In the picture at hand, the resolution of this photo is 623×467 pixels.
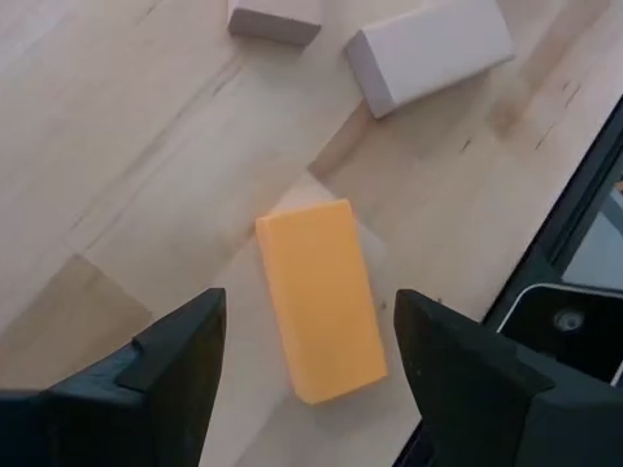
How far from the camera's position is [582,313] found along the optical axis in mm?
146

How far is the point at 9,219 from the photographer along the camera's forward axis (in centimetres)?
11.6

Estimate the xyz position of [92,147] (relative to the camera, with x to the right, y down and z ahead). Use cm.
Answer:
(-6.8, -2.7, 12.5)

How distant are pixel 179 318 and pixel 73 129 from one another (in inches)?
3.10

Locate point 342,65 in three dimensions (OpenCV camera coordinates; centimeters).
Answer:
(1.1, -6.3, 15.8)

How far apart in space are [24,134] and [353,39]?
4.46 inches

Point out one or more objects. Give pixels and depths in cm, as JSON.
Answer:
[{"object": "orange block", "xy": [323, 301], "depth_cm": 13.4}]

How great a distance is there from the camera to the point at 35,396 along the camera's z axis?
3.4 cm

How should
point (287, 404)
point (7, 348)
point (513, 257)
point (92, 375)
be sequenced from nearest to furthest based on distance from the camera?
point (92, 375)
point (7, 348)
point (287, 404)
point (513, 257)

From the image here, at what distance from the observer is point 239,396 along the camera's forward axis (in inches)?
5.39

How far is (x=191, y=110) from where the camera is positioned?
0.137 metres

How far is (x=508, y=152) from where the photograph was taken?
0.604 feet

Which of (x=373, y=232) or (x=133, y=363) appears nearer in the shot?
(x=133, y=363)

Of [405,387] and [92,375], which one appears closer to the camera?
[92,375]

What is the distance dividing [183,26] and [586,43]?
184mm

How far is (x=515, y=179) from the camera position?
0.606 feet

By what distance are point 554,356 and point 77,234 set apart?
157mm

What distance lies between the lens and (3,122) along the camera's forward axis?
4.58 inches
